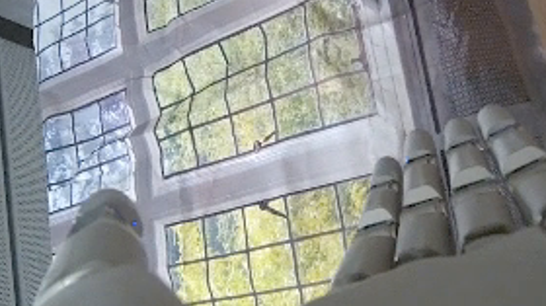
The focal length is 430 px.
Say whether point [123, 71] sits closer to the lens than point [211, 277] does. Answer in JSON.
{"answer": false}

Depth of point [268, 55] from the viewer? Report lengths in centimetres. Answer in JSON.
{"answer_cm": 60.0}

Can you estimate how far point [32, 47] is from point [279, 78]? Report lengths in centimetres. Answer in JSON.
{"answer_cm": 152.2}

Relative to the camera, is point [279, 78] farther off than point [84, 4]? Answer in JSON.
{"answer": false}

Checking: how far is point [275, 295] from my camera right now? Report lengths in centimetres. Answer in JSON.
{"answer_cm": 56.2}

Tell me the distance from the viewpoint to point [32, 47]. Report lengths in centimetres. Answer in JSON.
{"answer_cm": 179.6}

